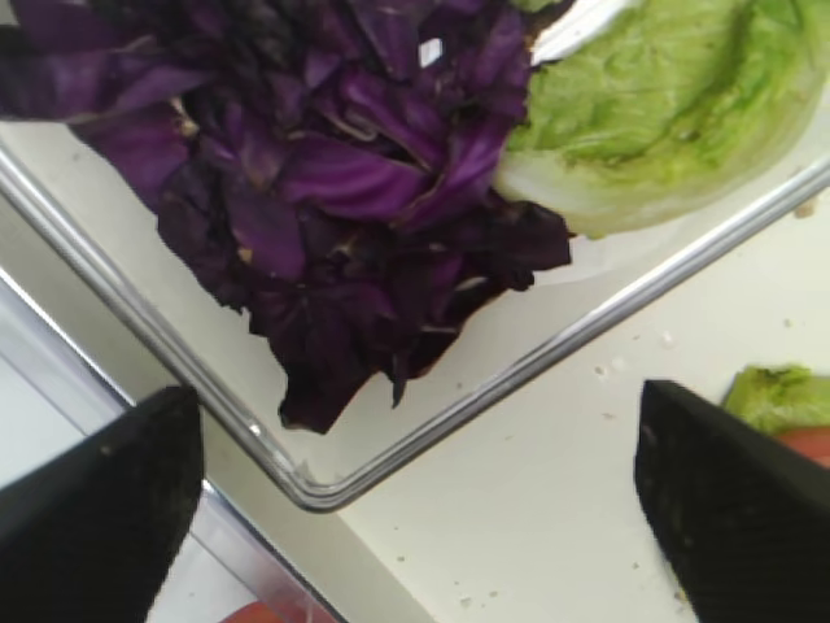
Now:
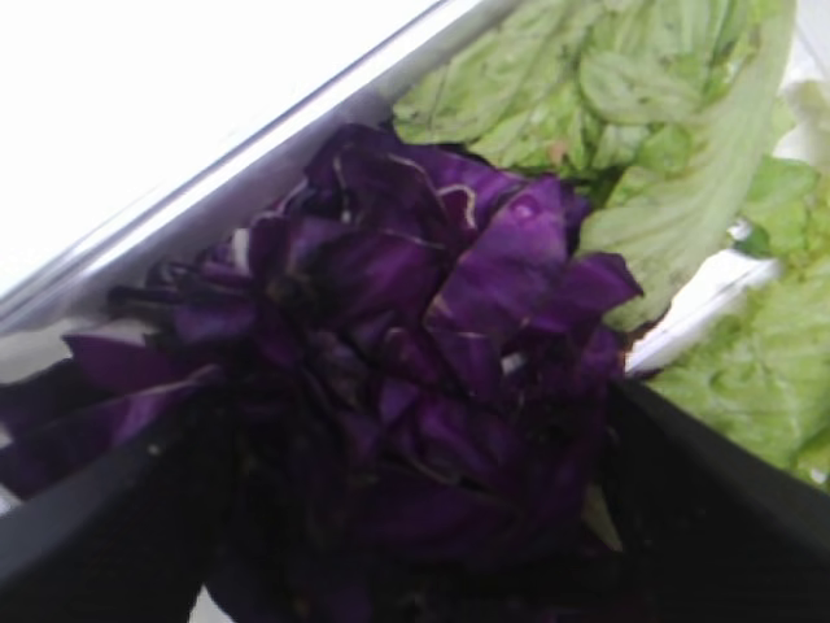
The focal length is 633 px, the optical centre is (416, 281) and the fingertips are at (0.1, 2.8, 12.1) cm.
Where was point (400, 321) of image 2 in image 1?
out of view
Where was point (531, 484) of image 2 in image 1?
[442, 150]
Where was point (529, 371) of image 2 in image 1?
[445, 61]
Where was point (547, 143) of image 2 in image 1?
out of view
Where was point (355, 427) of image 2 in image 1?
[282, 84]
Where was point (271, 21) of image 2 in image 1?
out of view
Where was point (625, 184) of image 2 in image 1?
out of view
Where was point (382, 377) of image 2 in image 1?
[306, 46]
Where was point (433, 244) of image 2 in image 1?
out of view
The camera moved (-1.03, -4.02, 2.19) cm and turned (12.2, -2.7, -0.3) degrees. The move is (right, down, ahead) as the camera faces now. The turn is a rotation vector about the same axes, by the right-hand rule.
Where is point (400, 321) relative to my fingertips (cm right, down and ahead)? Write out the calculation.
In image 1: out of view, so can't triangulate
Estimated depth ≈ 12.8 cm
Right of the camera = (x - centre x) * depth / focal length = (400 - 416) * 12.8 / 633 = -0.3 cm
Down from the camera = (y - centre y) * depth / focal length = (321 - 281) * 12.8 / 633 = 0.8 cm
Offset = (right, down, depth) - fingertips = (-0.3, 0.8, 12.8) - (0.1, 2.8, 12.1) = (-0.4, -2.0, 0.7) cm
Would closing now pinch that exact spot? maybe
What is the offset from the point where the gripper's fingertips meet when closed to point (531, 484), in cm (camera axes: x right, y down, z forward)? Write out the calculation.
In image 1: (442, 150)
Lens distortion: small
Without the rotation = (442, 150) rotated by (-12.2, 2.7, 0.3) degrees = (472, 287)
Disparity in y = 287 - 484 = -197 px
Pixels from centre = 287 - 281 = 6 px
Depth = (focal length * move down - pixels from centre * move ahead) / disparity = (633 * (-4.02) - 6 * 2.19) / (-197) = (-2544.66 - 13.14) / (-197) = -2557.8 / (-197) = 13.0 cm
Right of the camera = (x - centre x) * depth / focal length = (531 - 416) * 13.0 / 633 = 2.4 cm
Down from the camera = (y - centre y) * depth / focal length = (484 - 281) * 13.0 / 633 = 4.2 cm
Offset = (right, down, depth) - fingertips = (2.4, 4.2, 13.0) - (0.1, 2.8, 12.1) = (2.3, 1.4, 0.9) cm
Would closing now pinch that exact spot? maybe
